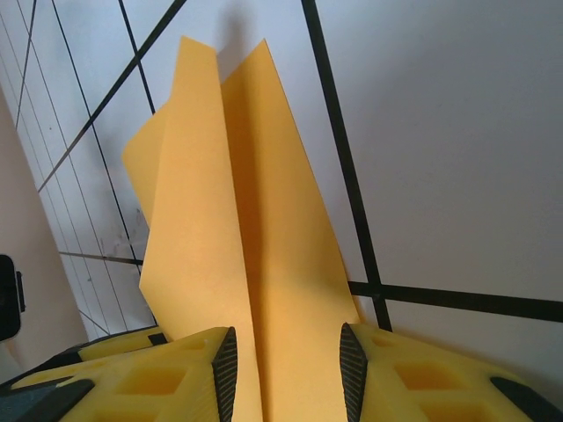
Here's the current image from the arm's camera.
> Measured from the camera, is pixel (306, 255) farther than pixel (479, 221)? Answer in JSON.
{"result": true}
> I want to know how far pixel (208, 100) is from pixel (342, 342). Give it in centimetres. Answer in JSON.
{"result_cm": 8}
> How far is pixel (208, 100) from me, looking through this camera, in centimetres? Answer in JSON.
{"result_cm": 10}
